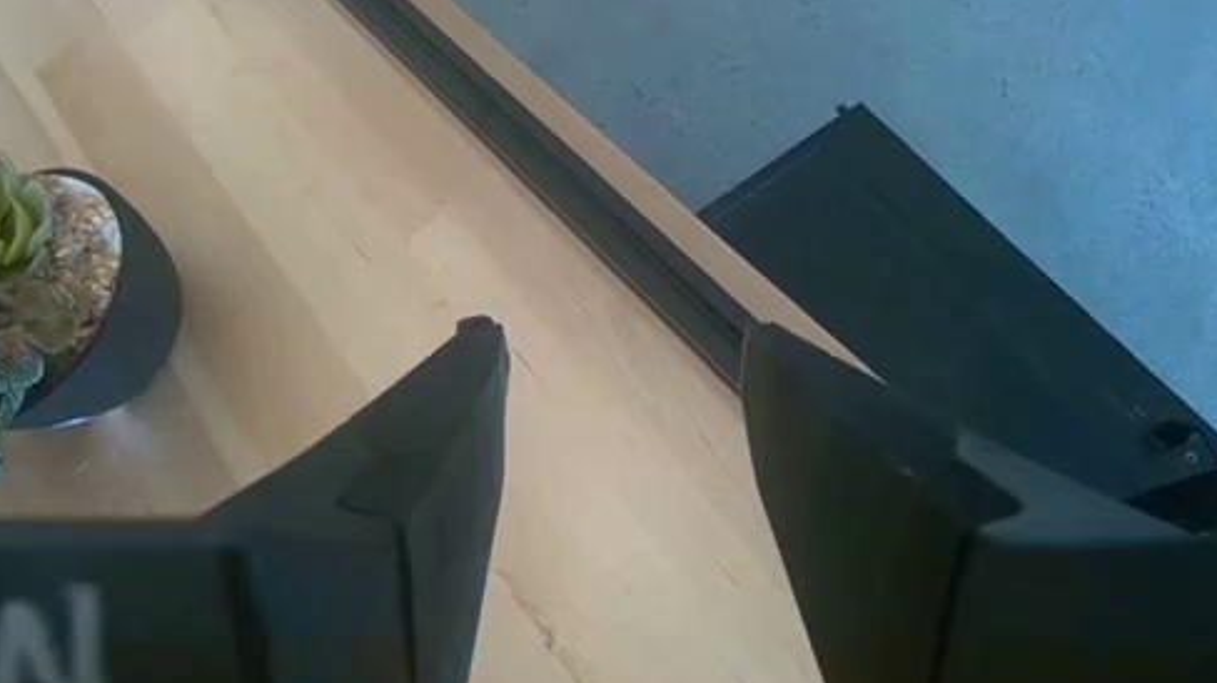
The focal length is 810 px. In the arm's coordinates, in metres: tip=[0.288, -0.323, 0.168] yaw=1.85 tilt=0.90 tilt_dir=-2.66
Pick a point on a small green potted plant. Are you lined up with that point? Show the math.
Small green potted plant: pixel (1, 300)
Spot straight below the gripper: (713, 566)
Offset right in the picture ≈ -0.222 m
Offset up in the picture ≈ 0.077 m
Picture right, in the arm's axes = (cos(yaw), sin(yaw)) = (cos(1.85), sin(1.85)) = (-0.276, 0.961)
Picture up, in the arm's axes = (-sin(yaw), cos(yaw)) = (-0.961, -0.276)
Move = offset right × picture right + offset up × picture up = -0.222 × (-0.276, 0.961) + 0.077 × (-0.961, -0.276) = (-0.013, -0.235) m
Target = tip + move = (0.288, -0.323) + (-0.013, -0.235) = (0.275, -0.558) m
Length of the move = √((-0.013)² + (-0.235)²) = 0.235 m
Lined up (within 0.02 m)? 0.235 ≥ 0.02, so no
